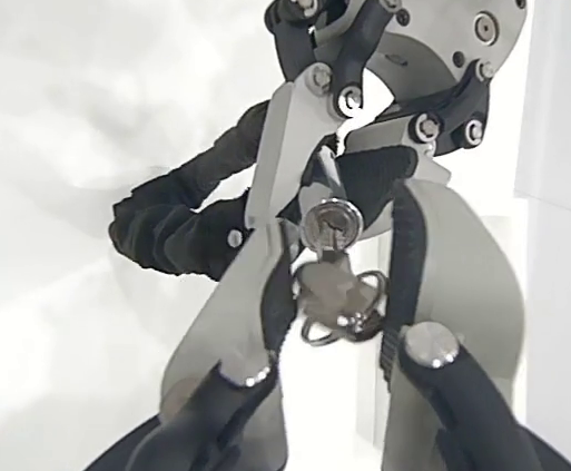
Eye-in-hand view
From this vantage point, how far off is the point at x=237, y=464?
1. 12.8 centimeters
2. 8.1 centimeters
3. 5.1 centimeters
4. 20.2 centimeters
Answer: 2.
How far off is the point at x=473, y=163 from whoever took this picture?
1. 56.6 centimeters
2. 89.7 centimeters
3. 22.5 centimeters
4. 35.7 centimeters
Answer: 1.
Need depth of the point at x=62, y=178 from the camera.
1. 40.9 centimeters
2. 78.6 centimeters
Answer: 1.
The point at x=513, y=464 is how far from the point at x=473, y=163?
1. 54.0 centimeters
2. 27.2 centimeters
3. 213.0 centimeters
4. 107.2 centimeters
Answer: 1.
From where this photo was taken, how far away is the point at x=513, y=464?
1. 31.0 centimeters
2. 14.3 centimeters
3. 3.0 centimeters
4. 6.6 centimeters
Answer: 4.
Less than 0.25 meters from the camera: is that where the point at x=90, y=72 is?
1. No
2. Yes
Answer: 1.
